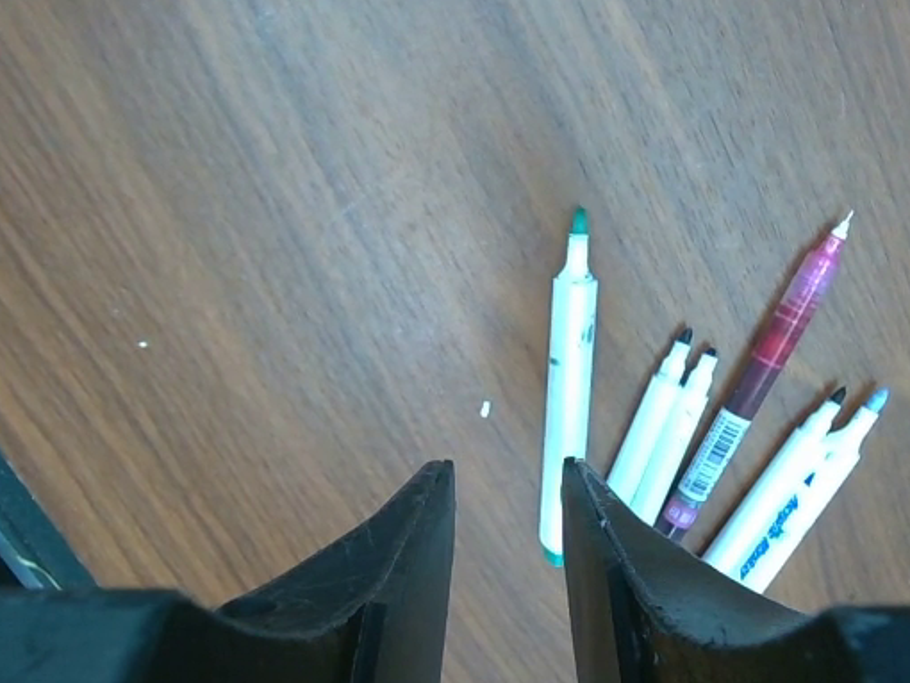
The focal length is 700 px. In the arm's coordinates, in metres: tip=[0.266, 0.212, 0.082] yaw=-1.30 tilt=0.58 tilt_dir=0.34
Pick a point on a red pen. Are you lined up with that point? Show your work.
Red pen: pixel (809, 286)
Going straight down, the gripper lands at: (518, 380)
Error right in the picture ≈ 0.081 m
Error up in the picture ≈ 0.033 m
Picture right, in the arm's axes = (cos(yaw), sin(yaw)) = (cos(-1.30), sin(-1.30)) = (0.267, -0.964)
Picture up, in the arm's axes = (-sin(yaw), cos(yaw)) = (0.964, 0.267)
Move = error right × picture right + error up × picture up = 0.081 × (0.267, -0.964) + 0.033 × (0.964, 0.267) = (0.053, -0.069) m
Target = tip + move = (0.266, 0.212) + (0.053, -0.069) = (0.319, 0.143) m
Distance to move = √(0.053² + (-0.069)²) = 0.087 m
Lined up (within 0.02 m)? 0.087 ≥ 0.02, so no
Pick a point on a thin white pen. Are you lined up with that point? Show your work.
Thin white pen: pixel (627, 473)
Going straight down, the gripper lands at: (518, 380)
Error right in the picture ≈ 0.033 m
Error up in the picture ≈ -0.027 m
Picture right, in the arm's axes = (cos(yaw), sin(yaw)) = (cos(-1.30), sin(-1.30)) = (0.267, -0.964)
Picture up, in the arm's axes = (-sin(yaw), cos(yaw)) = (0.964, 0.267)
Move = error right × picture right + error up × picture up = 0.033 × (0.267, -0.964) + (-0.027) × (0.964, 0.267) = (-0.017, -0.039) m
Target = tip + move = (0.266, 0.212) + (-0.017, -0.039) = (0.249, 0.173) m
Distance to move = √((-0.017)² + (-0.039)²) = 0.043 m
Lined up (within 0.02 m)? 0.043 ≥ 0.02, so no
